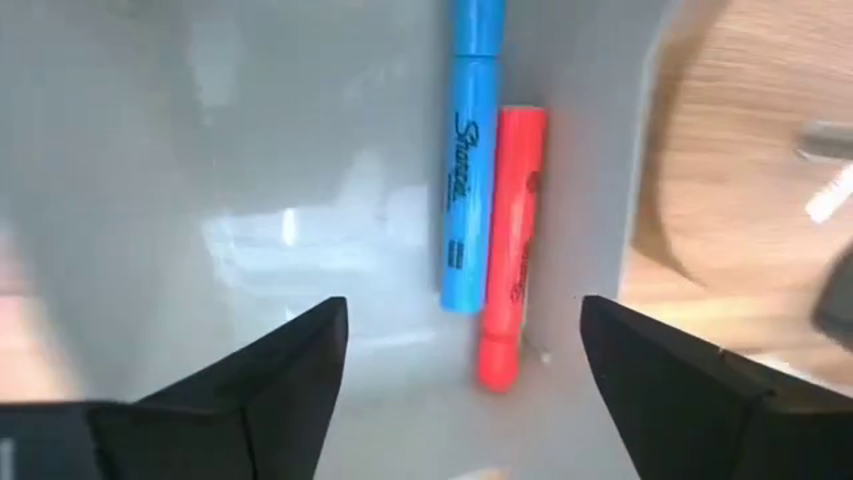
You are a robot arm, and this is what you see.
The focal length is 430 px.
Tell me how to nudge the arm so it's aiming right at the red marker at (513,234).
a. 21 millimeters to the right and 4 millimeters up
b. 21 millimeters to the left and 4 millimeters up

a

What distance is the red marker at (513,234) from the camera at?
a. 237 millimeters
b. 160 millimeters

b

How far forward of the tool tip is the blue marker at (469,147), along the tool axis?
a. 53 millimeters
b. 35 millimeters
c. 23 millimeters

a

Up or down in my own frame, to aim at the blue marker at (469,147)?
a. down
b. up

b

